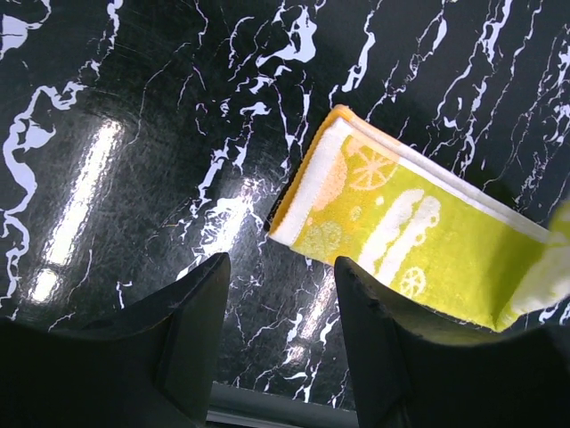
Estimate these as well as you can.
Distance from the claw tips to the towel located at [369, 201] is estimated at 0.178 meters.
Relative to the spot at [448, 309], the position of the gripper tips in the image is higher.
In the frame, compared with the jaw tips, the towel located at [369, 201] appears higher.
